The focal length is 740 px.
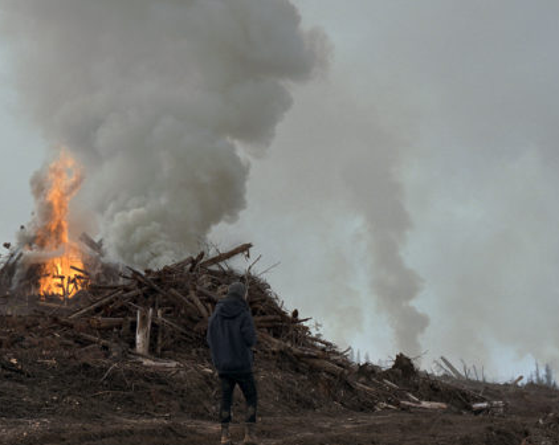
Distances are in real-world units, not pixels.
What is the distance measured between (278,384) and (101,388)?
14.3 ft

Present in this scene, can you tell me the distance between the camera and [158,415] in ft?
43.3

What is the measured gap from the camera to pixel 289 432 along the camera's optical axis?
1187 cm

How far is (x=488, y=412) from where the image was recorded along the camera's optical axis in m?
19.2

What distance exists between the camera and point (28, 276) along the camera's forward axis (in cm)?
3347

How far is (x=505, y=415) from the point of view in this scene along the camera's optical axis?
18.1 metres

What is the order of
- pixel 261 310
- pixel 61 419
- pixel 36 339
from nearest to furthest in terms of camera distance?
pixel 61 419
pixel 36 339
pixel 261 310

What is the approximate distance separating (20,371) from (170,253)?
19.2 m

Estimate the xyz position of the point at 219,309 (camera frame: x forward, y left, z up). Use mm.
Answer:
(9756, 792, -1155)

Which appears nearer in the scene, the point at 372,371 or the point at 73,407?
the point at 73,407

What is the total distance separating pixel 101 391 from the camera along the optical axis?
13.5 meters

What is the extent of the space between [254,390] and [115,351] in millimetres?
6703

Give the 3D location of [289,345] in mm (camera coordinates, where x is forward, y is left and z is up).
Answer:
(18714, -254, -3130)

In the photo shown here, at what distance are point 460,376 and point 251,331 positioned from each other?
23635 mm

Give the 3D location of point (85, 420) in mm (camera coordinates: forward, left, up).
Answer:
(11862, 3121, -3200)

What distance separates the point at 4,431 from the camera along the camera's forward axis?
9952 mm

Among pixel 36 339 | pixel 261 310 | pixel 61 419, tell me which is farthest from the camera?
pixel 261 310

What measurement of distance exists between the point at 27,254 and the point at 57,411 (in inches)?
939

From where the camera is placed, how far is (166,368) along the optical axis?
49.2 feet

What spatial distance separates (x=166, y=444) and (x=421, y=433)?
4.24 m

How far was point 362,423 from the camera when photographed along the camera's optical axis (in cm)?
1409

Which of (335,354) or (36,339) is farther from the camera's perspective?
(335,354)

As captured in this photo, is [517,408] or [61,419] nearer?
[61,419]
